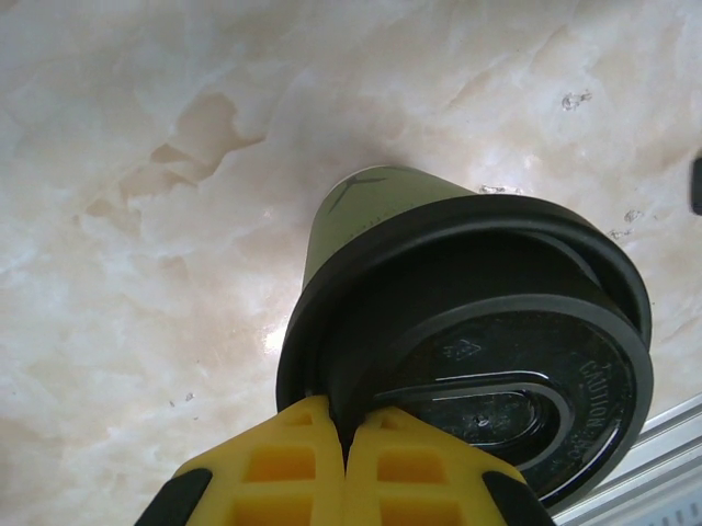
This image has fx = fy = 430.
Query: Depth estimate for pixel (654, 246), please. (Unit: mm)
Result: 226 mm or so.
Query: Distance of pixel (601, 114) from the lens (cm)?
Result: Close to 19.5 cm.
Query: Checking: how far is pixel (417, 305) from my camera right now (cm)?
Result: Around 7.5 cm.
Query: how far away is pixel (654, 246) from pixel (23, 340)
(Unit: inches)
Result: Close to 12.4 in.
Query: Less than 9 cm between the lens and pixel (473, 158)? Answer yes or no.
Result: No.
